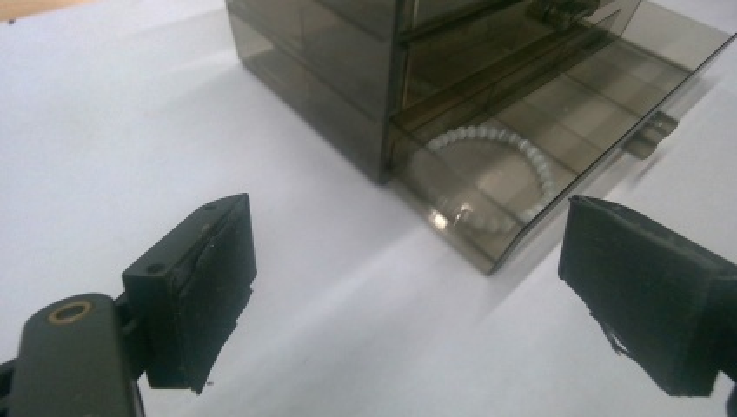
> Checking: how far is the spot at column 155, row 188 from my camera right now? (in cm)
About 16.9 centimeters.
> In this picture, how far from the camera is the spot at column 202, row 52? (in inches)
About 9.4 inches.
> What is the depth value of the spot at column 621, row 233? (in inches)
About 3.1 inches.
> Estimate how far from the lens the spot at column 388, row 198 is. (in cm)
About 17.1 centimeters.
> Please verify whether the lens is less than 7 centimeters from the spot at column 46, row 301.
No.
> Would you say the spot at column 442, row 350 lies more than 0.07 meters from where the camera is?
Yes.
